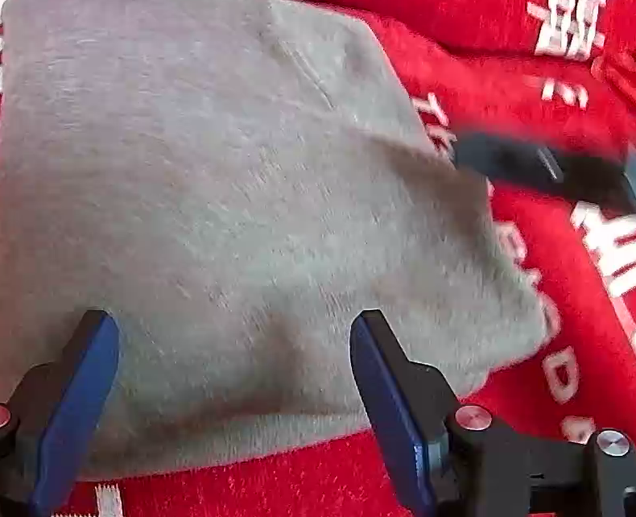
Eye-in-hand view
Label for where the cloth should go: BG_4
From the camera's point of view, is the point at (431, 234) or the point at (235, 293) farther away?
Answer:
The more distant is the point at (431, 234).
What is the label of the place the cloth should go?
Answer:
BG_4
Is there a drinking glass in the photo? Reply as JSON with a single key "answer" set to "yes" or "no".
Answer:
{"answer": "no"}
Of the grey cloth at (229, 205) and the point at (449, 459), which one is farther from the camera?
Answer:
The grey cloth at (229, 205) is the farther one.
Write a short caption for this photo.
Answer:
Gripper over grey cloth on red fabric
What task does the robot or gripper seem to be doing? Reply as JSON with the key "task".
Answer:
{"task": "handling or folding a cloth"}
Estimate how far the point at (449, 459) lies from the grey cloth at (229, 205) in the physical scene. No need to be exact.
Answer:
They're about 4 in apart.
